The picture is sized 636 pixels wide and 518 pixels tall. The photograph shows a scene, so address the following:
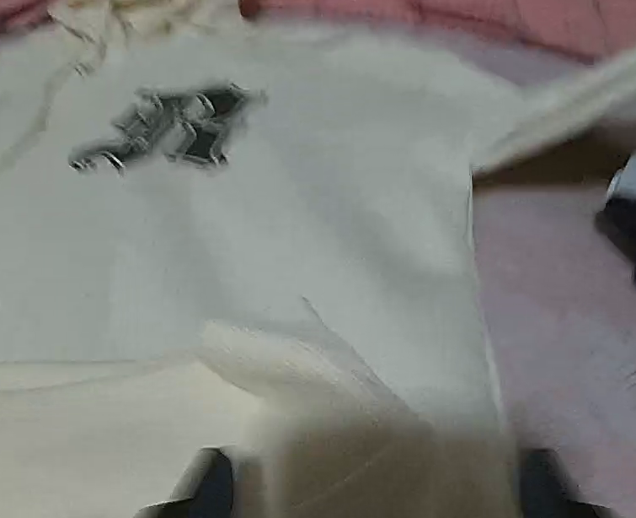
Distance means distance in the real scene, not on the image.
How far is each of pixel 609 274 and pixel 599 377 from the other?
7.2 cm

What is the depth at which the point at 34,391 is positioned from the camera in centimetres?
16.1

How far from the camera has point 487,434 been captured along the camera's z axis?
151mm

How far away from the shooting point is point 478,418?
0.507ft

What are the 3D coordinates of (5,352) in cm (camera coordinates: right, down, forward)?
(-12.6, 3.3, 17.7)

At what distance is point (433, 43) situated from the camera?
1.567 ft

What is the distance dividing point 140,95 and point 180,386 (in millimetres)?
275

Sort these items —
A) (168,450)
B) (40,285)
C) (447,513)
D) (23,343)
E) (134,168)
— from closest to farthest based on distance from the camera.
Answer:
(447,513)
(168,450)
(23,343)
(40,285)
(134,168)

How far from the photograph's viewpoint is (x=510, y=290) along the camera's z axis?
8.38 inches

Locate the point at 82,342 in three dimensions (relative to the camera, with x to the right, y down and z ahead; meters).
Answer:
(-0.092, 0.029, 0.184)

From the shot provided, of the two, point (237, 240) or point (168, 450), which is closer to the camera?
point (168, 450)

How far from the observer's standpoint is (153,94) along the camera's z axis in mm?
366

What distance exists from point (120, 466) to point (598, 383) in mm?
174

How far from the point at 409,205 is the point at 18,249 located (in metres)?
0.194

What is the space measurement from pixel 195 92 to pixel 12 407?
0.274 m

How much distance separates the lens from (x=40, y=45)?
0.457 m

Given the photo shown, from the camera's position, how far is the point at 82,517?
0.422ft

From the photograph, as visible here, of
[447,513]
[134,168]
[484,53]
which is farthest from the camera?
[484,53]

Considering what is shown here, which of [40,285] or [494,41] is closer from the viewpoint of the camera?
[40,285]

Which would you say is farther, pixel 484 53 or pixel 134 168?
pixel 484 53

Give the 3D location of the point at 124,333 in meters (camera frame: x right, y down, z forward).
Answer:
(-0.075, 0.027, 0.188)

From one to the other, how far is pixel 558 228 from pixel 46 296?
0.825ft

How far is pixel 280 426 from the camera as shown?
0.503ft
